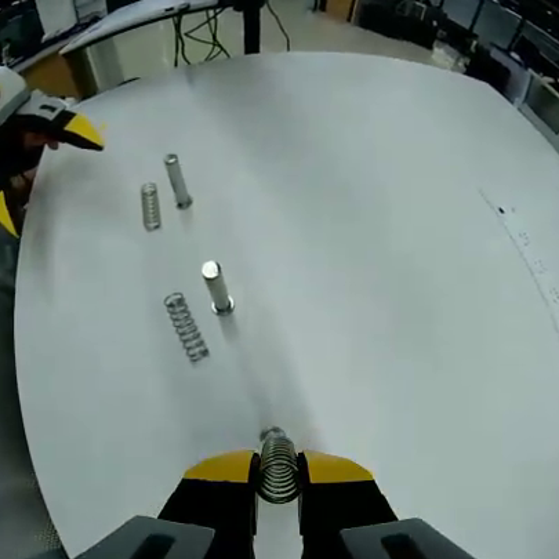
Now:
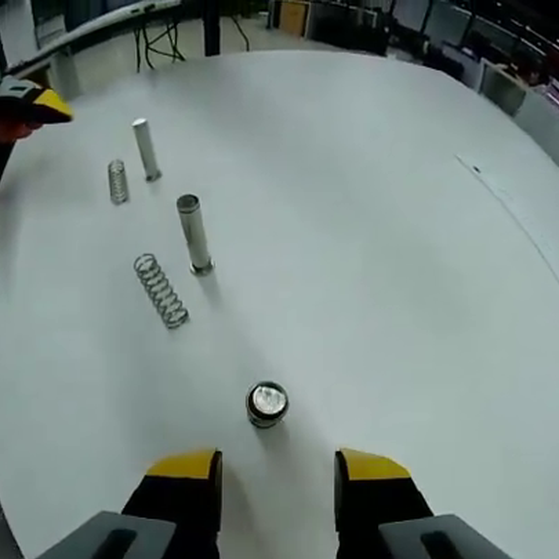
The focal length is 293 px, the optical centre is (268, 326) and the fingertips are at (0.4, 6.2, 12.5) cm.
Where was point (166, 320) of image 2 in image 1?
[188, 352]
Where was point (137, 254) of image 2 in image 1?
[167, 292]
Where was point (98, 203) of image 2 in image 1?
[131, 224]
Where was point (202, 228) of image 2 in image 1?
[223, 285]
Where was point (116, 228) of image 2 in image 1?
[148, 255]
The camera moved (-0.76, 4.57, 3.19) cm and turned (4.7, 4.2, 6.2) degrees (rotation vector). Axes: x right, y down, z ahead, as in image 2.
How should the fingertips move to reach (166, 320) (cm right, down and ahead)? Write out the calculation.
In image 1: (188, 352)
Lens distortion: small
Without the rotation = (188, 352) rotated by (-4.7, -4.2, -6.2) degrees = (168, 387)
Shift in y = 387 - 320 = 67 px
Pixels from centre = 387 - 326 = 61 px
Depth = (focal length * move down - pixels from centre * move ahead) / shift = (293 * 4.57 - 61 * 3.19) / 67 = (1339.01 - 194.59) / 67 = 1144.42 / 67 = 17.1 cm
Right of the camera: about -6.2 cm
Down from the camera: about -0.3 cm
Offset = (right, down, depth) - fingertips = (-6.2, -0.3, 17.1) - (0.4, 6.2, 12.5) = (-6.6, -6.5, 4.6) cm
If I closed now, would that point be between the fingertips? no
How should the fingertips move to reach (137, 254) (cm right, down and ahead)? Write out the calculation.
In image 1: (167, 292)
Lens distortion: too large to triangulate
Depth by eye: about 18.7 cm
Right of the camera: about -9.2 cm
Down from the camera: about -5.0 cm
Offset = (right, down, depth) - fingertips = (-9.2, -5.0, 18.7) - (0.4, 6.2, 12.5) = (-9.6, -11.2, 6.2) cm
If I closed now, would that point be between the fingertips? no
